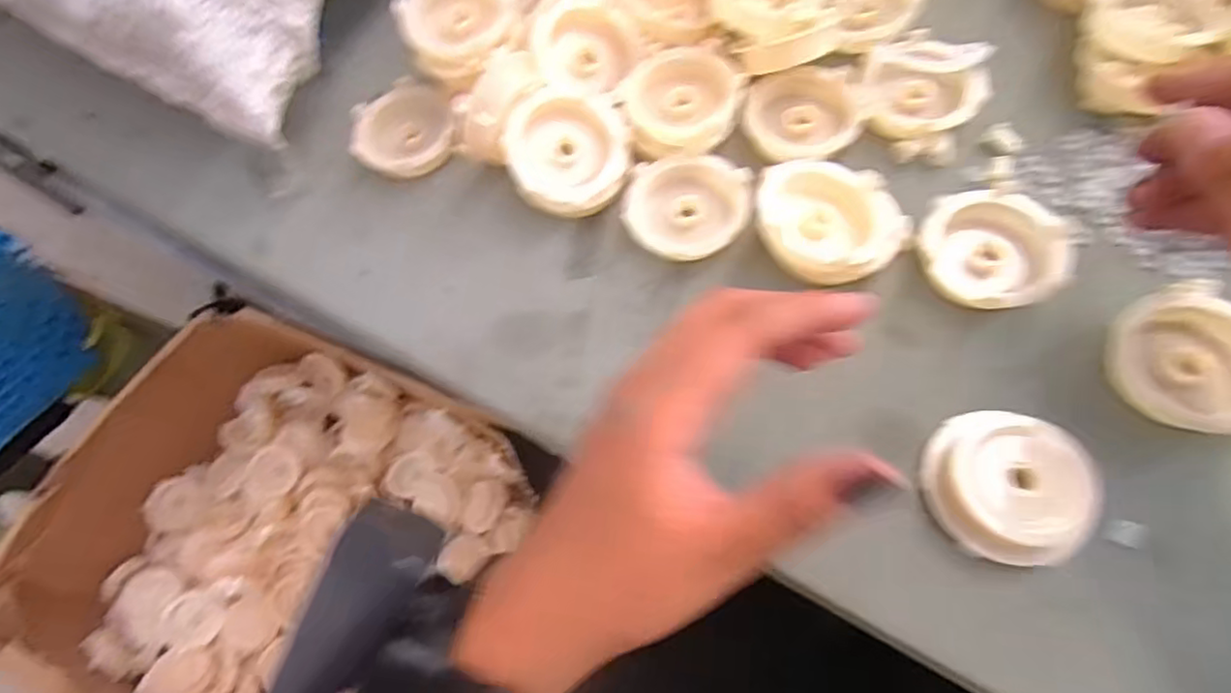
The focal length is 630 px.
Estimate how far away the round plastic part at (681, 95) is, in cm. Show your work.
Edge pixels: (618, 91), (743, 91)
Real size: about 6.4 cm
Apparent size = 743 - 618 = 125 px
Distance from the camera = focal length * real size / apparent size = 630 * 6.4 / 125 = 32.3 cm
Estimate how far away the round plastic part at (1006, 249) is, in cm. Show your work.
Edge pixels: (915, 249), (1076, 249)
Real size: about 7.2 cm
Apparent size = 1076 - 915 = 161 px
Distance from the camera = focal length * real size / apparent size = 630 * 7.2 / 161 = 28.2 cm
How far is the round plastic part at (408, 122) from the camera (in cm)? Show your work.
Edge pixels: (351, 130), (454, 130)
Real size: about 5.8 cm
Apparent size = 454 - 351 = 103 px
Distance from the camera = focal length * real size / apparent size = 630 * 5.8 / 103 = 35.5 cm
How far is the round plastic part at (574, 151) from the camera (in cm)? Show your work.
Edge pixels: (566, 86), (566, 218)
Real size: about 6.6 cm
Apparent size = 218 - 86 = 132 px
Distance from the camera = focal length * real size / apparent size = 630 * 6.6 / 132 = 31.5 cm
